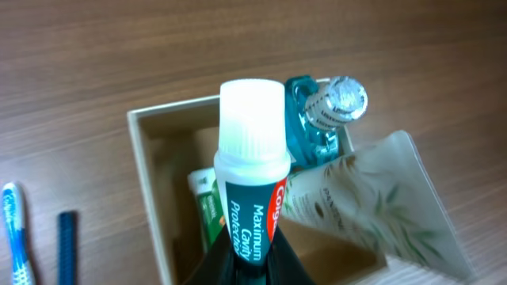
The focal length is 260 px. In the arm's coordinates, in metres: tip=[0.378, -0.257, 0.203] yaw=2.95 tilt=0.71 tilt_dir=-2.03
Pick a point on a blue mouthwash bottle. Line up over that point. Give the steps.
Blue mouthwash bottle: pixel (326, 103)
Going straight down, the gripper lands at: (214, 213)
Gap right in the picture ≈ 0.055 m
Gap up in the picture ≈ 0.073 m
Picture right, in the arm's axes = (cos(yaw), sin(yaw)) = (cos(2.95), sin(2.95)) = (-0.982, 0.190)
Picture up, in the arm's axes = (-sin(yaw), cos(yaw)) = (-0.190, -0.982)
Move = gap right · picture right + gap up · picture up = 0.055 · (-0.982, 0.190) + 0.073 · (-0.190, -0.982) = (-0.068, -0.061) m
Target = tip + move = (0.378, -0.257) + (-0.068, -0.061) = (0.310, -0.318) m
Length of the move = √((-0.068)² + (-0.061)²) = 0.091 m
Lined up before moving (within 0.02 m)? 0.091 ≥ 0.02, so no
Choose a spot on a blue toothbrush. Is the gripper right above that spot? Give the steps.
Blue toothbrush: pixel (24, 264)
Going straight down, the gripper lands at: (214, 213)
Gap right in the picture ≈ -0.175 m
Gap up in the picture ≈ -0.049 m
Picture right, in the arm's axes = (cos(yaw), sin(yaw)) = (cos(2.95), sin(2.95)) = (-0.982, 0.190)
Picture up, in the arm's axes = (-sin(yaw), cos(yaw)) = (-0.190, -0.982)
Move = gap right · picture right + gap up · picture up = -0.175 · (-0.982, 0.190) + (-0.049) · (-0.190, -0.982) = (0.181, 0.015) m
Target = tip + move = (0.378, -0.257) + (0.181, 0.015) = (0.559, -0.242) m
Length of the move = √(0.181² + 0.015²) = 0.182 m
Lined up (within 0.02 m)? 0.182 ≥ 0.02, so no
